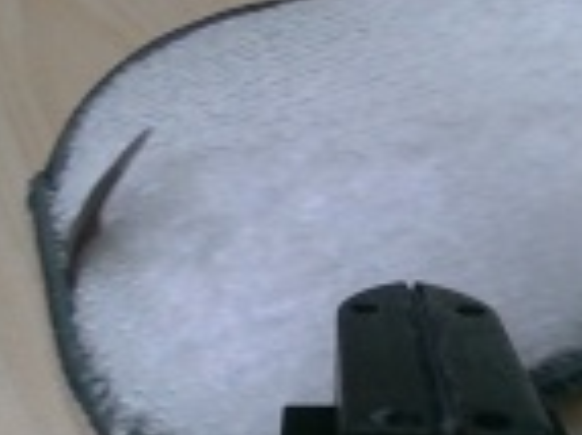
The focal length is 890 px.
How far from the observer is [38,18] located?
0.20m

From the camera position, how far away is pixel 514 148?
5.24 inches

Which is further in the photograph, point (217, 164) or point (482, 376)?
point (217, 164)

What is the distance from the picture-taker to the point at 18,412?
0.14 m

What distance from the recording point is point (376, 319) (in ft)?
0.30

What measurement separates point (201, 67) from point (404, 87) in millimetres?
37

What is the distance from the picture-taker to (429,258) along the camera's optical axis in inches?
5.00

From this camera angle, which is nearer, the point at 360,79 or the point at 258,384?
the point at 258,384

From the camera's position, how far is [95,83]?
0.596 ft

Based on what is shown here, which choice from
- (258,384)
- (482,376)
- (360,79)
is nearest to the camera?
(482,376)

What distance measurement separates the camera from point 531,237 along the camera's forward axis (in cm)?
12.6

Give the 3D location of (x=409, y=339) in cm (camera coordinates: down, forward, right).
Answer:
(1.2, 8.9, 1.2)

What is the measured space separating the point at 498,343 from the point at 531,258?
0.133 ft

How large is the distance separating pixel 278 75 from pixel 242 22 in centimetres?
2.0

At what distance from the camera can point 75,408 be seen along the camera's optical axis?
0.14 metres

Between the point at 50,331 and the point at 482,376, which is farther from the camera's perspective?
the point at 50,331

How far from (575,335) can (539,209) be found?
0.064 feet

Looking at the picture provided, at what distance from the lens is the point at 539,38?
14.4cm

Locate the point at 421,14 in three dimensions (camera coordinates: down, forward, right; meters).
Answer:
(-0.034, 0.153, 0.022)

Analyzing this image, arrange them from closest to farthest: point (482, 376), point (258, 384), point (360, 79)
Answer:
point (482, 376) → point (258, 384) → point (360, 79)

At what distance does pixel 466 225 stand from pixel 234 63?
0.05 metres

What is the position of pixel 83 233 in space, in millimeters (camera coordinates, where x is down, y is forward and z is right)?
(3, 143, -33)

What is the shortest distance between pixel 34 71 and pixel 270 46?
0.06m
